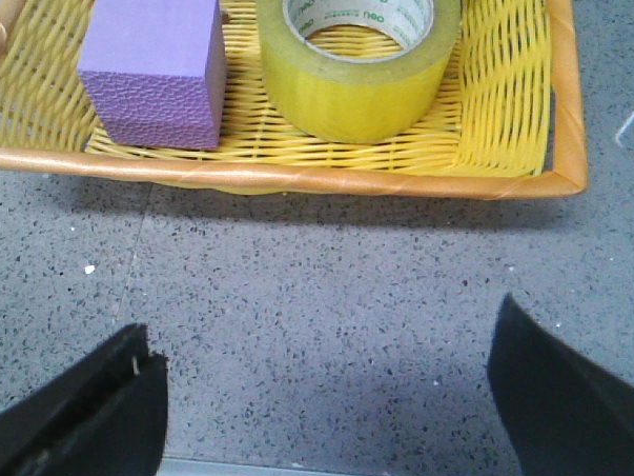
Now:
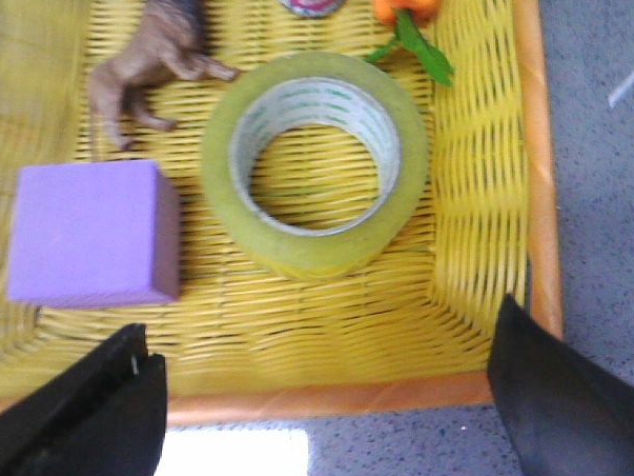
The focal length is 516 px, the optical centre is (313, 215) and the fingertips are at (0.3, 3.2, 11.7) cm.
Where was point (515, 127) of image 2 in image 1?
[538, 2]
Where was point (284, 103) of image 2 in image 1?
out of view
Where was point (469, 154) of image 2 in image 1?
[495, 39]
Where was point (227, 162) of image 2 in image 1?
[280, 5]
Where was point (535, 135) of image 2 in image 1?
out of view
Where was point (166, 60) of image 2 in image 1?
out of view
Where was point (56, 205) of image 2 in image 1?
[128, 10]
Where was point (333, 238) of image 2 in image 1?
[373, 65]
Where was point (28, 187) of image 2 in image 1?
out of view
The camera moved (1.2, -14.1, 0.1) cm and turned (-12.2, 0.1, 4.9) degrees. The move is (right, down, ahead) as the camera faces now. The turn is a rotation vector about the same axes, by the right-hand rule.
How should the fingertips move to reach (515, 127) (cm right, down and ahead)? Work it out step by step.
Match in image 1: (538, 2)
Lens distortion: small
Corrected for the turn = (538, 2) rotated by (12.2, -0.1, -4.9) degrees = (539, -163)
Parallax in y = -163 - 127 = -290 px
Pixels from centre = -163 - 215 = -378 px
Depth = (focal length · move down - pixels from centre · move ahead) / parallax = (516 · (-14.1) - (-378) · 0.1) / (-290) = (-7275.6 - (-37.8)) / (-290) = -7237.8 / (-290) = 25.0 cm
Right of the camera = (x - centre x) · depth / focal length = (515 - 313) · 25.0 / 516 = 9.8 cm
Down from the camera = (y - centre y) · depth / focal length = (127 - 215) · 25.0 / 516 = -4.3 cm
Offset = (right, down, depth) - fingertips = (9.8, -4.3, 25.0) - (0.3, 3.2, 11.7) = (9.5, -7.5, 13.3) cm
Between the fingers? no
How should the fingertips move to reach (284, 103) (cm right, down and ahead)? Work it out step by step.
Match in image 1: out of view, so can't triangulate
Depth by eye ≈ 27.7 cm
Right of the camera = (x - centre x) · depth / focal length = (284 - 313) · 27.7 / 516 = -1.6 cm
Down from the camera = (y - centre y) · depth / focal length = (103 - 215) · 27.7 / 516 = -6.0 cm
Offset = (right, down, depth) - fingertips = (-1.6, -6.0, 27.7) - (0.3, 3.2, 11.7) = (-1.9, -9.2, 16.0) cm
Between the fingers? no
